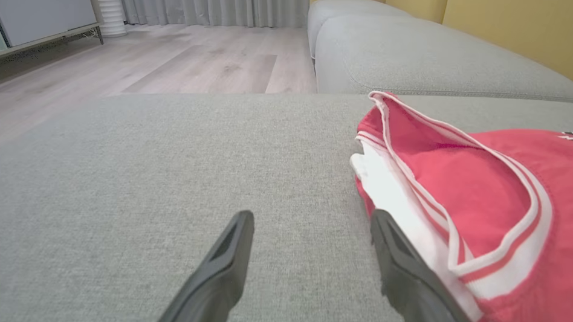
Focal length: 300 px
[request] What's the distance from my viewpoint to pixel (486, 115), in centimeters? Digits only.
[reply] 33.0
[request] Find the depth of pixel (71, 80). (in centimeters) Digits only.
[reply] 176.2
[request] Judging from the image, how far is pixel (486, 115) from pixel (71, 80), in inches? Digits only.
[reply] 80.7
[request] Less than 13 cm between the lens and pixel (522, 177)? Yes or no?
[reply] no
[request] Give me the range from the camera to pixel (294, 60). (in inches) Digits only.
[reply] 86.2
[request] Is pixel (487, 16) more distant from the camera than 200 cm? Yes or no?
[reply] no
